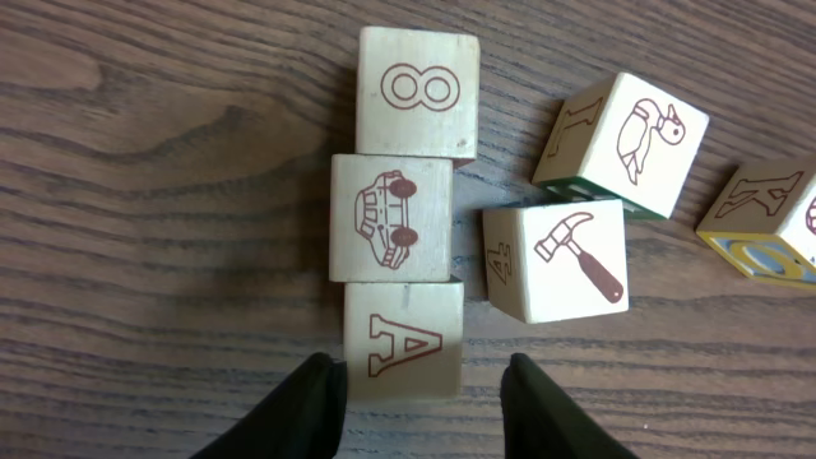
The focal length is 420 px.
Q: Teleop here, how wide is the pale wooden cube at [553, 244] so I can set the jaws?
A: I'd say 0.039 meters.
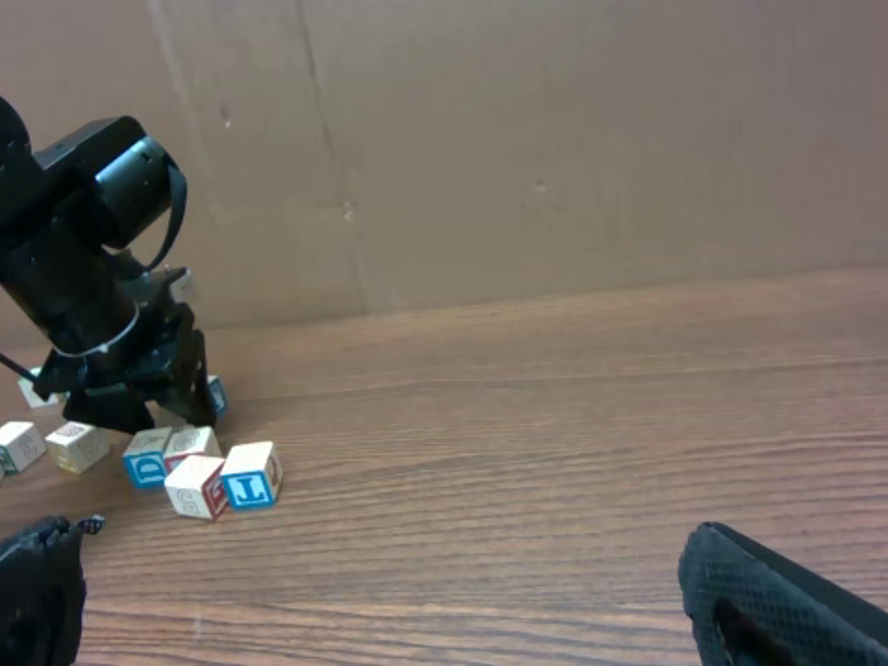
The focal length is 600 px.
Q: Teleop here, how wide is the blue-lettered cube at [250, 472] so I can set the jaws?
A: I'd say 0.038 meters.
